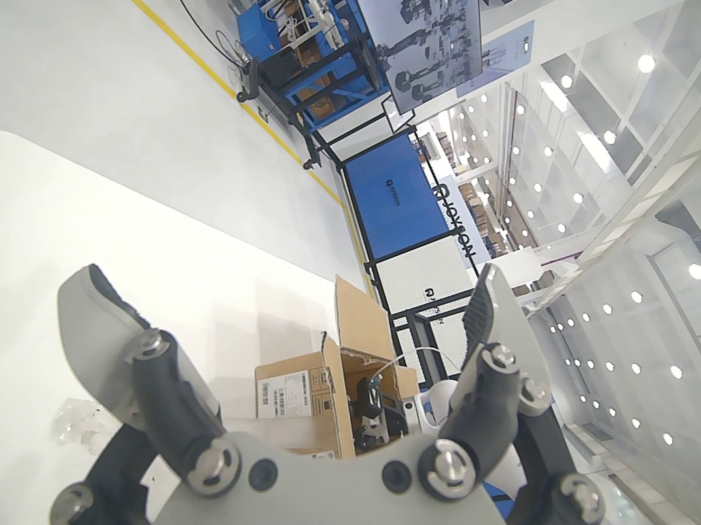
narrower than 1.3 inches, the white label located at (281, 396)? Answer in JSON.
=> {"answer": false}
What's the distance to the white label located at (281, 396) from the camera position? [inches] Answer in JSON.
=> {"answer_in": 18.8}
